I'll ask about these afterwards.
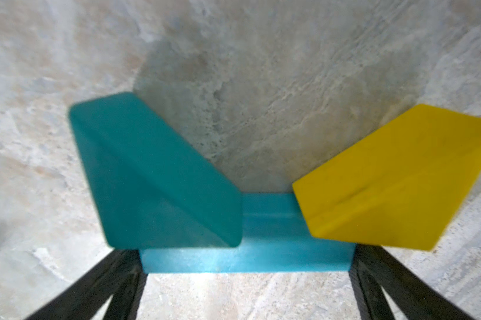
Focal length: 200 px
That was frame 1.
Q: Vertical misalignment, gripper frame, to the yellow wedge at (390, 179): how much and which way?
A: 5.0 cm up
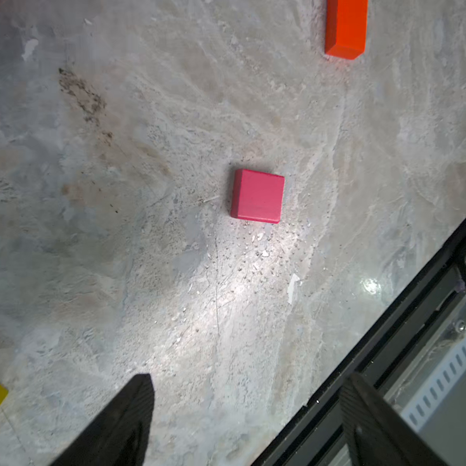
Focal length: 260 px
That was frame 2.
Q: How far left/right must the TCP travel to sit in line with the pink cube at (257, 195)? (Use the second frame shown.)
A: 0.8 cm right
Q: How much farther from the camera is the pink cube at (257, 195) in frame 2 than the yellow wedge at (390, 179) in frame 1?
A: 10.3 cm
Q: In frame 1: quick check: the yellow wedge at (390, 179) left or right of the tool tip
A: Right
